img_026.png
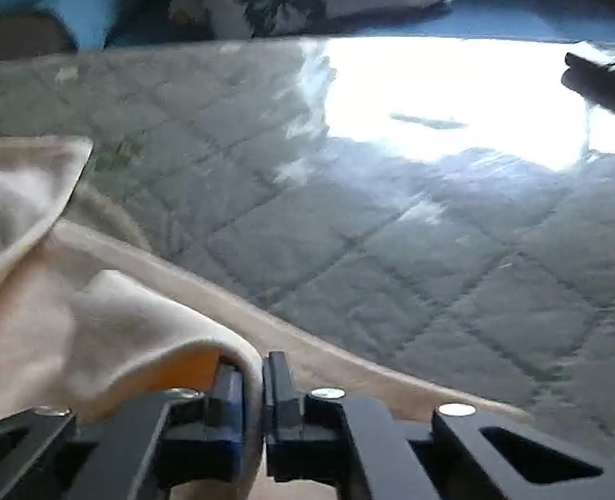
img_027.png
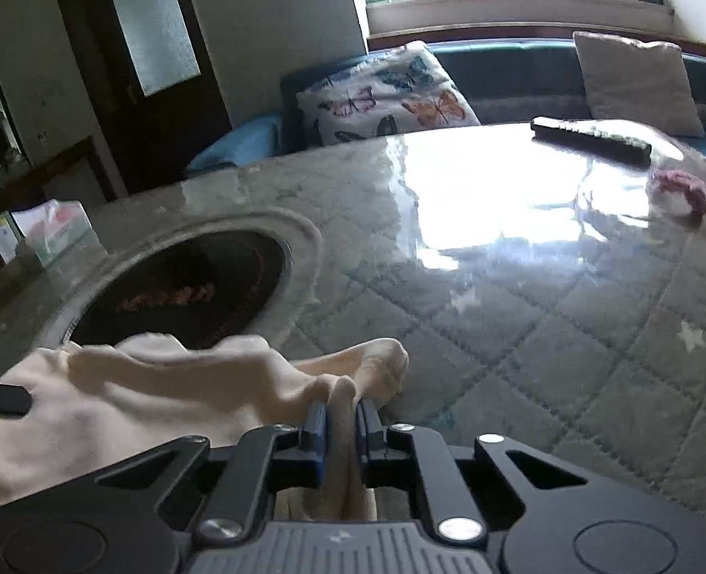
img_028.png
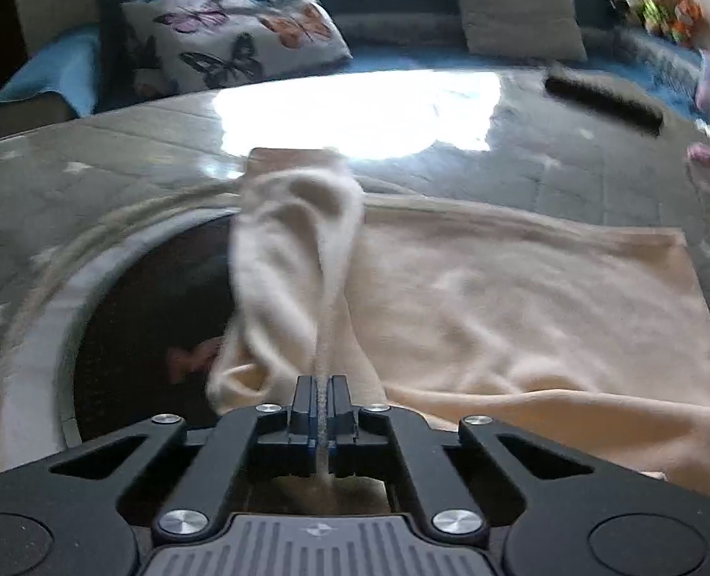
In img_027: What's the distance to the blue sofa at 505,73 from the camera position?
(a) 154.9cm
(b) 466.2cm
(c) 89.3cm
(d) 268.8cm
(a)

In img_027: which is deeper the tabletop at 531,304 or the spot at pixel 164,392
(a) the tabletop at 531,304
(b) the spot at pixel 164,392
(a)

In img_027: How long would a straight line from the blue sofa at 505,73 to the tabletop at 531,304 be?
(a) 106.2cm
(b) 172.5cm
(b)

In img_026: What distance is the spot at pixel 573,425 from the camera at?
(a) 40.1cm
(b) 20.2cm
(b)

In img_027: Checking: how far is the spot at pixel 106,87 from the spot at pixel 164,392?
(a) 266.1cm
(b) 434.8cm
(a)

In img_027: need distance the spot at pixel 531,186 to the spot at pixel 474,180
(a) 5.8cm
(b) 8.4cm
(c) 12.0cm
(a)

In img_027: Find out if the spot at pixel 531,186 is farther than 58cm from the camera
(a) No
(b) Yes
(a)

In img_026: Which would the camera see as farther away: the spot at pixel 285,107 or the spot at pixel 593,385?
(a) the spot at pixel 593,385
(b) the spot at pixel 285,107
(b)

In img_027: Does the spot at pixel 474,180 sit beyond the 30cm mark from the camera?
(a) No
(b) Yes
(b)

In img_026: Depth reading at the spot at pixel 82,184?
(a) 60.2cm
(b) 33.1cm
(b)

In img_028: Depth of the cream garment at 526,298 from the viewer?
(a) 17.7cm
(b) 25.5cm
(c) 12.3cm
(b)

